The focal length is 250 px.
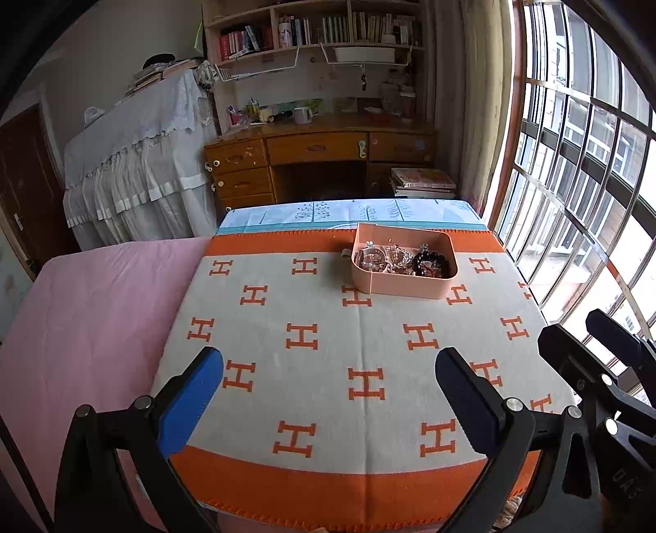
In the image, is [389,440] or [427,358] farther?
[427,358]

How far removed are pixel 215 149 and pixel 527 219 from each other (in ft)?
4.894

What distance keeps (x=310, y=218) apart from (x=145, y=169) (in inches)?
46.25

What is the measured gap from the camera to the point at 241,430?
0.262 metres

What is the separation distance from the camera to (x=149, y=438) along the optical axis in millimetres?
49

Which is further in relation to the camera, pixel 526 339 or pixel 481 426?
pixel 526 339

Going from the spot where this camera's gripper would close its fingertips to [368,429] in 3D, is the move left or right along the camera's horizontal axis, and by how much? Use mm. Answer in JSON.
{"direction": "right", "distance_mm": 50}

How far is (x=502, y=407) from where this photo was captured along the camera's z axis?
2.40 inches

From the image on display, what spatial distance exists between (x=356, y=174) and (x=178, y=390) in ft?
5.119

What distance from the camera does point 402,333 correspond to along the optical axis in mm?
347

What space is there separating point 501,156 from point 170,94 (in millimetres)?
1596

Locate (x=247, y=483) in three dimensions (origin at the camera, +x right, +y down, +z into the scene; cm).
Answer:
(-9.2, 24.1, 21.2)

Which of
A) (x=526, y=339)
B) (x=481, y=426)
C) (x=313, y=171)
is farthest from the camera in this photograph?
(x=313, y=171)

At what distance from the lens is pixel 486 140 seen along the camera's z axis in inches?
23.56

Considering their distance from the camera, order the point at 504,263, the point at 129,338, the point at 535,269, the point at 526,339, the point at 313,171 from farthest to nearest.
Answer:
1. the point at 313,171
2. the point at 535,269
3. the point at 129,338
4. the point at 504,263
5. the point at 526,339

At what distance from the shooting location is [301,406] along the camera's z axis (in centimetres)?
28.4

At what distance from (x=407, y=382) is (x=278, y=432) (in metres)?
0.174

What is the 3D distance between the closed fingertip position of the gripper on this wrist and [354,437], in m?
0.196

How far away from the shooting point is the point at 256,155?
1119 millimetres

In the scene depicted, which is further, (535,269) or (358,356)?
(535,269)

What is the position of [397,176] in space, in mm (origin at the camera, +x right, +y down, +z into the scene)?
(296, -420, 958)

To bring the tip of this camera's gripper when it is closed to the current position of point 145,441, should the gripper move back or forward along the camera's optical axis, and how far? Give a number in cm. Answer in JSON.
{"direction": "back", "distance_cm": 8.3}

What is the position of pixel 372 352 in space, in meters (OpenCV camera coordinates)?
(0.063, 0.102, 0.330)

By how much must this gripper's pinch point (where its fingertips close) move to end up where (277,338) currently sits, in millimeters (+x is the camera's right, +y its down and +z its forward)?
(-72, 53, 228)

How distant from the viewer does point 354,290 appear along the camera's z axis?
1.350 ft

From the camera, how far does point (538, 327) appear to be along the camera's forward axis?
12.36 inches

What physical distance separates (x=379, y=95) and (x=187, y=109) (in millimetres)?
1146
